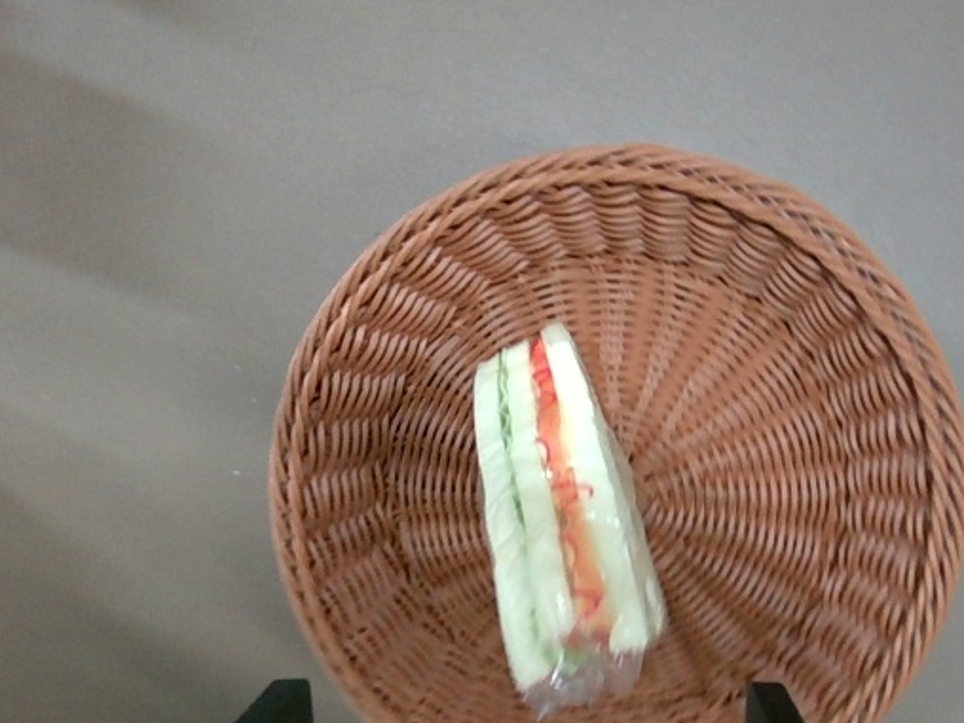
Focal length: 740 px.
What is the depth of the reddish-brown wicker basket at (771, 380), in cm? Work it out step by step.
Real size ≈ 28.8 cm
Edge pixels: (316, 646), (922, 323)
Apparent size = √((922 − 316)² + (646 − 323)²) = 687 px
Depth = focal length × real size ÷ apparent size = 740 × 28.8 ÷ 687 = 31.0 cm
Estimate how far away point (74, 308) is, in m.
0.36
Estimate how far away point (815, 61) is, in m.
0.33
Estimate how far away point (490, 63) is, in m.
0.33
